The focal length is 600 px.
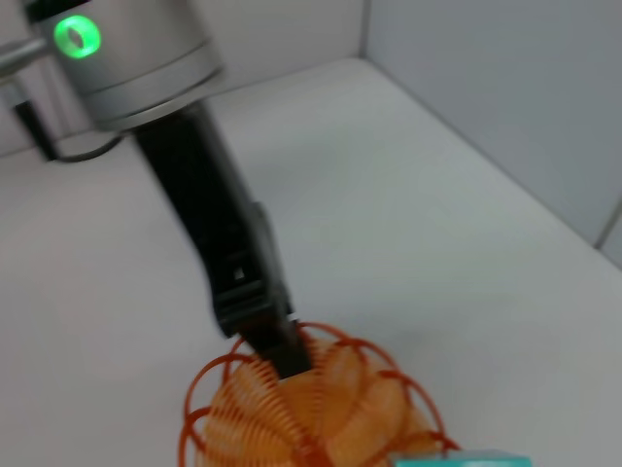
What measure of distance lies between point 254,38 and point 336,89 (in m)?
0.119

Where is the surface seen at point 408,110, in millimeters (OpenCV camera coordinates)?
(131, -136, 701)

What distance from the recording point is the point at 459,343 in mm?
478

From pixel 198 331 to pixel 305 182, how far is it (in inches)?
7.92

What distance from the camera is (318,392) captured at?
320 millimetres

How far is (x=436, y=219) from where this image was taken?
575 millimetres

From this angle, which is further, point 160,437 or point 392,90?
point 392,90

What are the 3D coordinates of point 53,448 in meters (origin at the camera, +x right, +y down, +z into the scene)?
(-0.173, 0.158, 0.436)

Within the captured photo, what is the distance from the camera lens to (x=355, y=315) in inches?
19.52

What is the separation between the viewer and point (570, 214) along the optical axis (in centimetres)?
56.4

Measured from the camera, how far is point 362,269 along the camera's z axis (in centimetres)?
53.5

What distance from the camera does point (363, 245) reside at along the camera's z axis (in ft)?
1.822

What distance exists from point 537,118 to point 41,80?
0.511m

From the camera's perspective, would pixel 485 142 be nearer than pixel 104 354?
No

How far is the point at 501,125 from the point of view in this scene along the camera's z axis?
61.2 centimetres

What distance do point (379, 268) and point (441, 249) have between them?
0.062 metres

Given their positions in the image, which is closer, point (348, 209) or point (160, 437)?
point (160, 437)

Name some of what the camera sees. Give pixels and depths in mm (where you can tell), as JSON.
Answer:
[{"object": "basket", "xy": [311, 410], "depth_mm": 315}, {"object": "block", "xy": [466, 459]}, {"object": "grey wall", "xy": [505, 97], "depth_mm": 594}]
